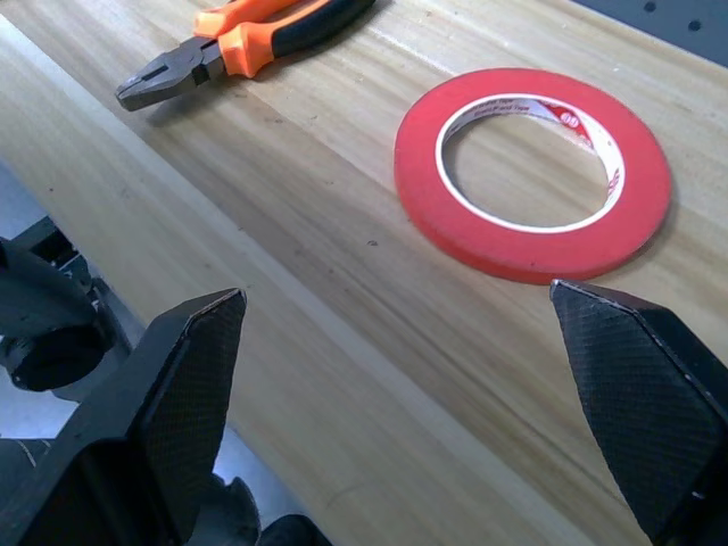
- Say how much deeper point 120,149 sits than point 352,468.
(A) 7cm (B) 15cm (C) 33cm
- (A)
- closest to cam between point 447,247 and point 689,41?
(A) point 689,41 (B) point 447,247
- (B)
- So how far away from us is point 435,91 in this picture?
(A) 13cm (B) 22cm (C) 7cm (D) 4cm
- (B)
